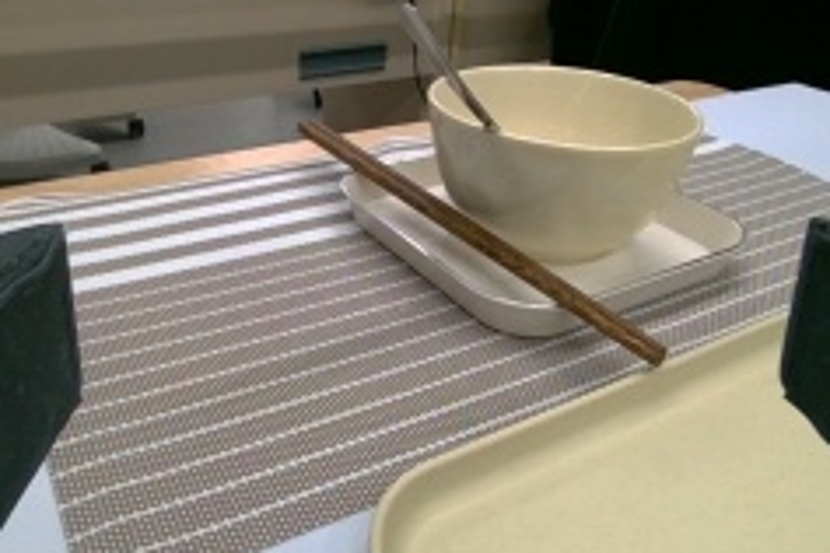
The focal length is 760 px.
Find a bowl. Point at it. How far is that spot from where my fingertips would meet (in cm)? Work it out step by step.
Where the fingertips would meet: at (418, 249), depth ≈ 11.2 cm
Bowl: at (565, 180), depth ≈ 29.8 cm
Forward = object depth − fingertip depth = 29.8 − 11.2 = 18.6 cm
Right of the fingertips ≈ 7.6 cm
Down from the fingertips ≈ -1.6 cm
Distance = √(forward² + right² + down²) = √(18.6² + 7.6² + (-1.6)²) = 20.2 cm
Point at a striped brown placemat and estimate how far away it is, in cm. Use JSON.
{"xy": [292, 372], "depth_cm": 26.7}
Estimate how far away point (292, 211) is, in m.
0.389
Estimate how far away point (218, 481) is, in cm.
22.0
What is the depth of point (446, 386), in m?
0.262
